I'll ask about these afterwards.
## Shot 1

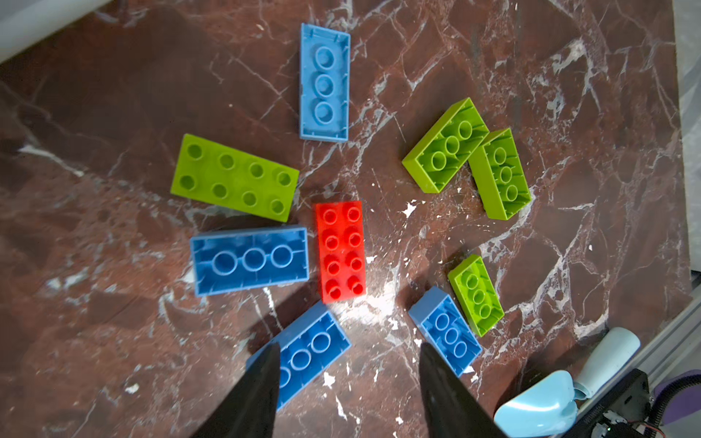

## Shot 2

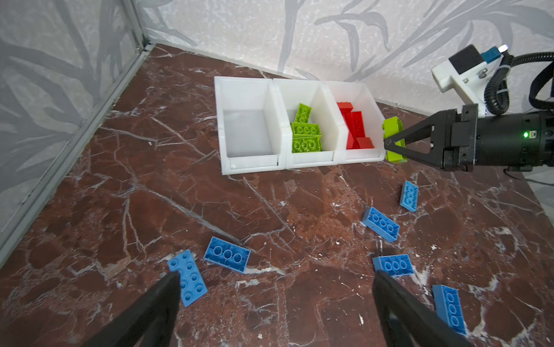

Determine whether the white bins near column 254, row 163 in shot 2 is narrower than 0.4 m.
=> yep
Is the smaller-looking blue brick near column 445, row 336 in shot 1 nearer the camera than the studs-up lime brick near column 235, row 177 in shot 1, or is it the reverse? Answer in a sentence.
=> That's the studs-up lime brick.
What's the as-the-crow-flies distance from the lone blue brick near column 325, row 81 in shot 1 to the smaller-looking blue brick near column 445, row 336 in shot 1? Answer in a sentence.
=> The distance is about 0.200 m.
